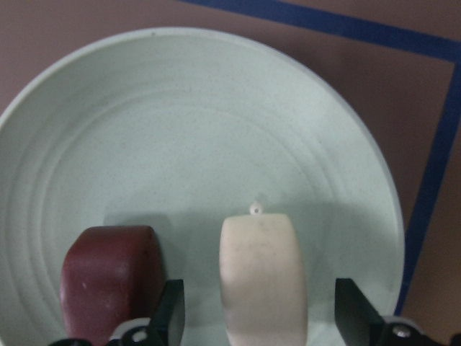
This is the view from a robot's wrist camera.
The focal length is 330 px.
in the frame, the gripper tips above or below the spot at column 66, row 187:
below
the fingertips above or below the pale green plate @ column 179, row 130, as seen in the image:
below
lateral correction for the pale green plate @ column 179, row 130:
left
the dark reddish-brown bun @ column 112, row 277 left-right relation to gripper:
left
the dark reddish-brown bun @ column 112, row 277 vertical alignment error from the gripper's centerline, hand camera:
up: 1.7 cm
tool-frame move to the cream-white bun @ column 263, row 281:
right: 0.0 cm, up: 1.7 cm and back: 2.5 cm
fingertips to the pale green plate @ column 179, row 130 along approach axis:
1.1 cm
